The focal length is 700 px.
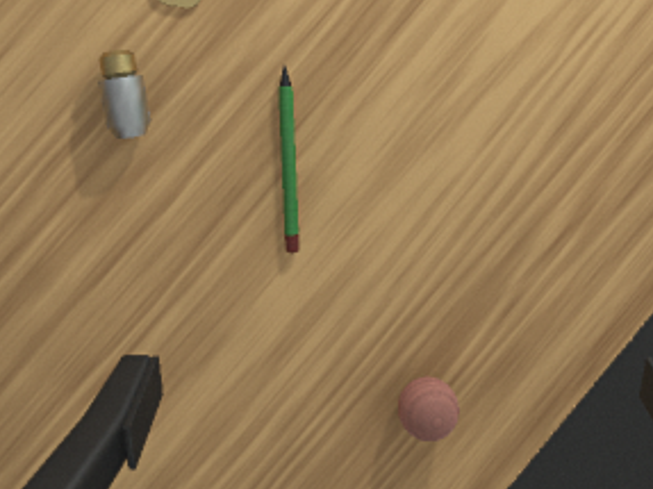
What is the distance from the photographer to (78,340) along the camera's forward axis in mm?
391

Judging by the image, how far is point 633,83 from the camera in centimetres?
40.9

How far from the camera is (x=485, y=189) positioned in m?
0.409

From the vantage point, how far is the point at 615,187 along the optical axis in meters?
0.422

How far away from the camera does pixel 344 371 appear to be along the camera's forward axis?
419 millimetres

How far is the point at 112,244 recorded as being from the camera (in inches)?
15.07

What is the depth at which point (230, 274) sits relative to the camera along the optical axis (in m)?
0.396

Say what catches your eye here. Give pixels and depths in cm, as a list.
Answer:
- pen [287,162]: 38.0 cm
- plug [124,94]: 34.5 cm
- ball [428,408]: 39.6 cm

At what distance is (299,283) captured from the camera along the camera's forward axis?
1.324 ft
